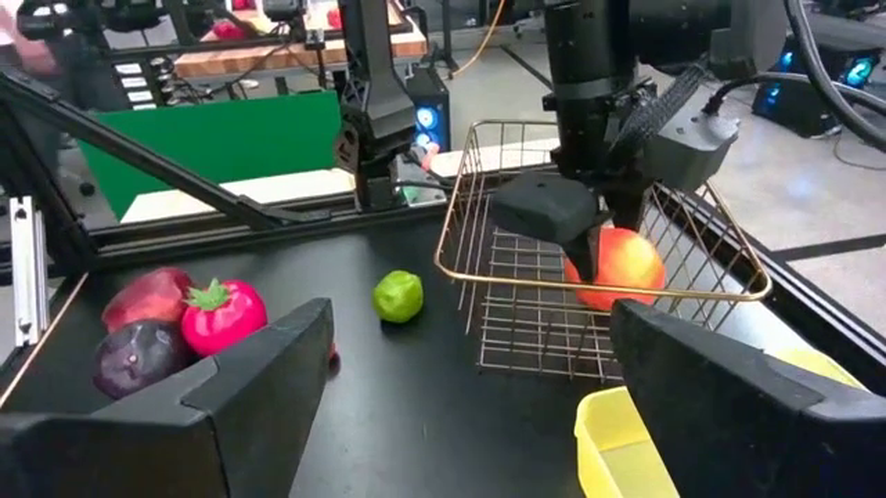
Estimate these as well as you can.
If the yellow tray seen at x=623, y=472 were slid straight up to the top edge of the photo, would it still be in the right half?

yes

If you cut the photo in half but wanted to keep the red pepper seen at x=226, y=316, which half would you throw away, right or left?

right

